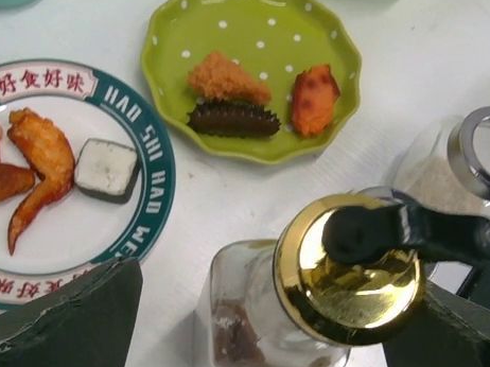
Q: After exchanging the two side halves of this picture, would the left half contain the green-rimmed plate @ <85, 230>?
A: no
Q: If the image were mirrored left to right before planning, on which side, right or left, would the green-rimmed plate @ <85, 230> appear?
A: right
